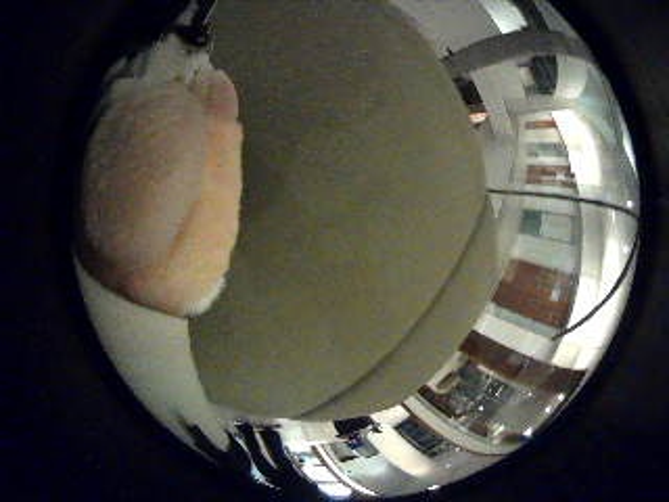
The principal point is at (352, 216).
Of point (345, 281) and point (414, 310), the more distant from the viewpoint is point (414, 310).
Of point (285, 285) and point (421, 166), the more remote from the camera is point (421, 166).
Of point (362, 132) and point (383, 291), the one with the larger depth is point (383, 291).
